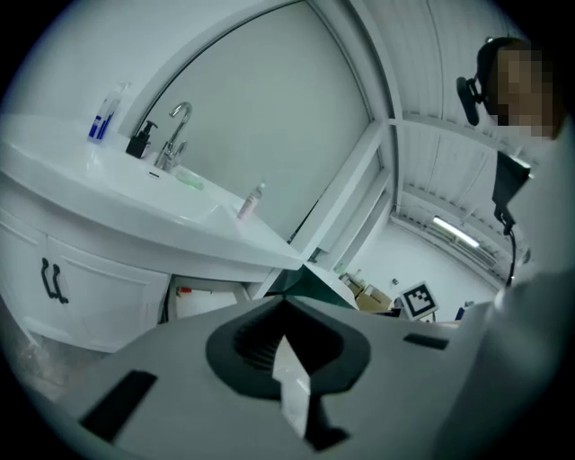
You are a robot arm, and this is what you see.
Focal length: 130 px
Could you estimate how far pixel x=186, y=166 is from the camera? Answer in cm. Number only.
62.3

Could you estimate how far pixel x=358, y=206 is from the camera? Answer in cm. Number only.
212.5

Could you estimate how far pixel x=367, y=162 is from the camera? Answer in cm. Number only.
138.5

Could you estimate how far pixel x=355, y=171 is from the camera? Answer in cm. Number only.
132.3

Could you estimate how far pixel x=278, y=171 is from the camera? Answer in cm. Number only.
100.9

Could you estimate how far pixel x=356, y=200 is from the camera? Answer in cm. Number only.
196.0

